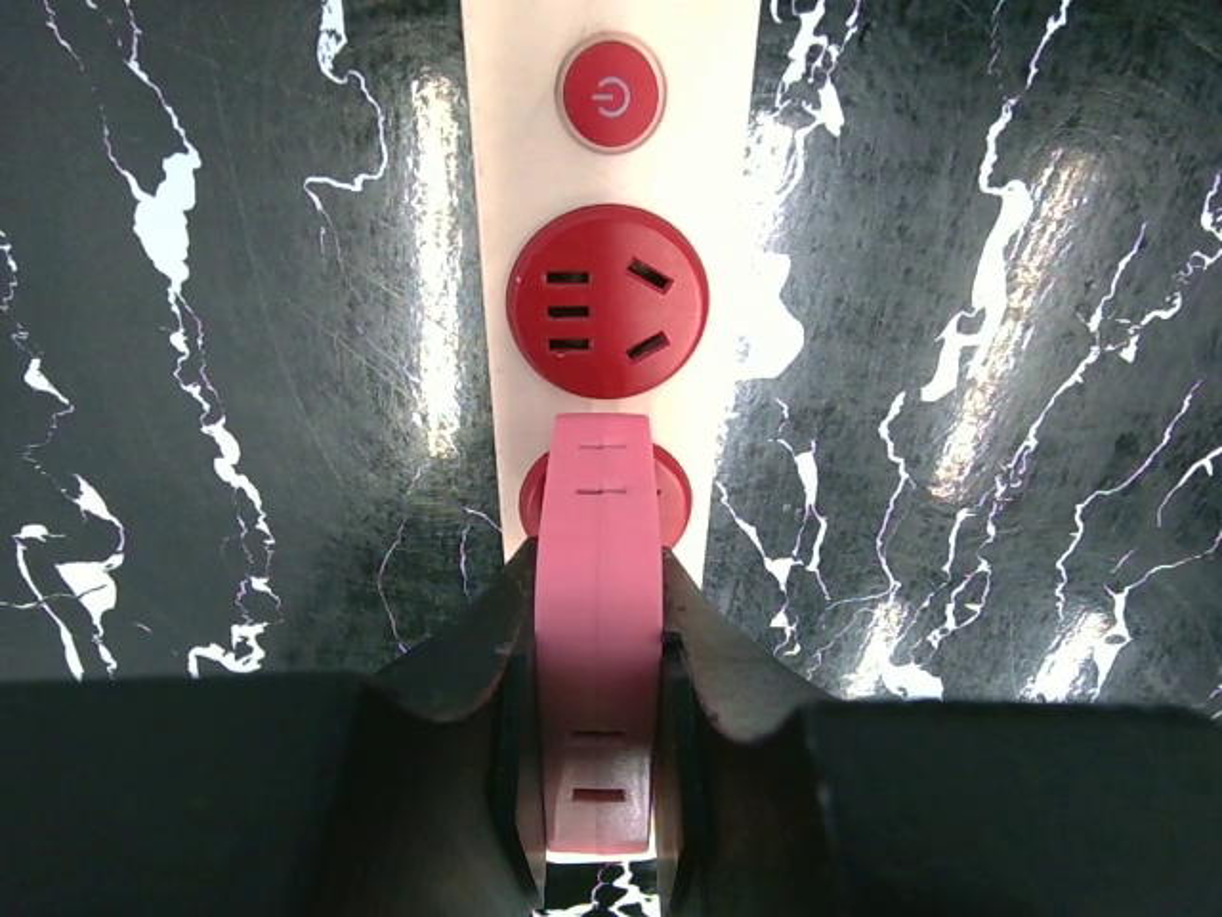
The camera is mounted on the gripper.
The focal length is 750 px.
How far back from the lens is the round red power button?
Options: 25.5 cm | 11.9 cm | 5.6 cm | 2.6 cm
11.9 cm
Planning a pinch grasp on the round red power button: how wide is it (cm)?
1.7 cm.
